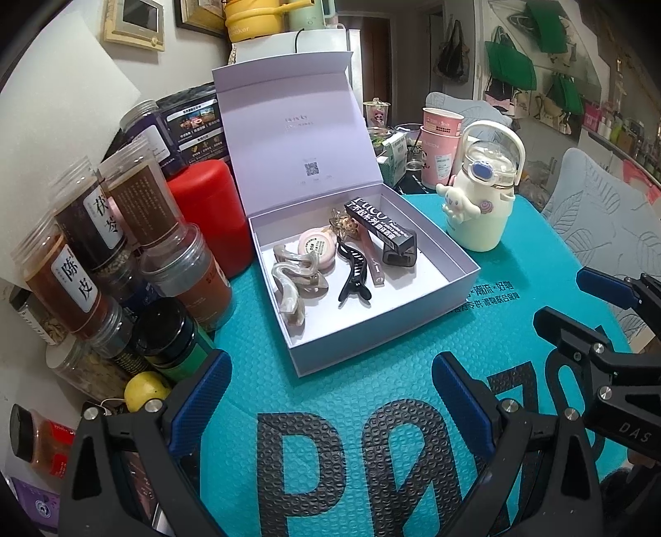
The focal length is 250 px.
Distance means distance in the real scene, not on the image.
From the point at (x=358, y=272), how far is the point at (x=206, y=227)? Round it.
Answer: 19 cm.
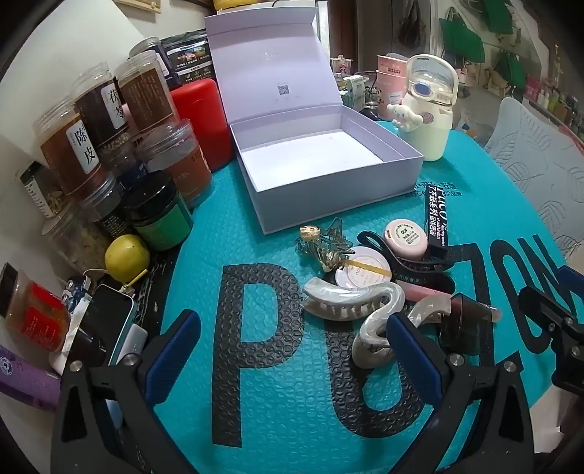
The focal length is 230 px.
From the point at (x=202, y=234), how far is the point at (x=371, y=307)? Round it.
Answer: 20 cm.
